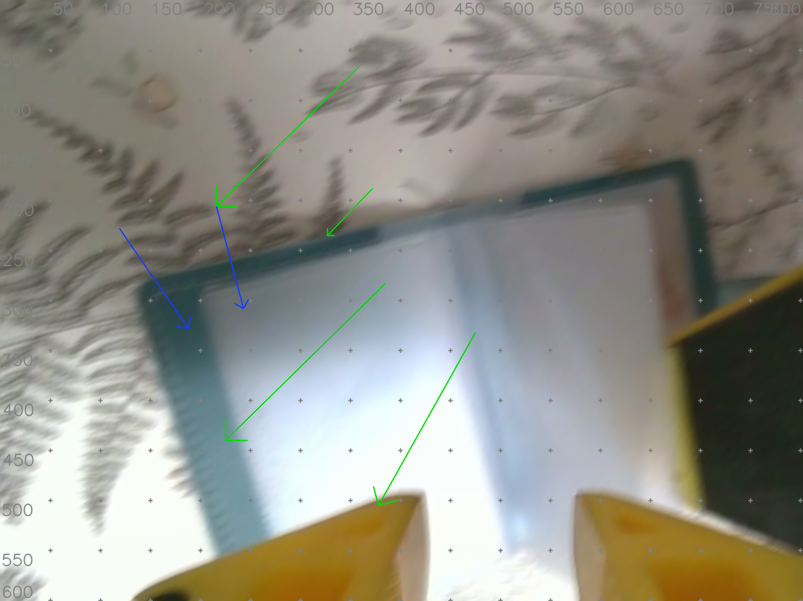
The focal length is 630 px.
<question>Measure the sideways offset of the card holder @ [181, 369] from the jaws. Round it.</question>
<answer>8 centimetres to the left, more or less.</answer>
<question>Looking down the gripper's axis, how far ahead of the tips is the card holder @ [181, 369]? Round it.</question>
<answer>It's 6 centimetres.</answer>
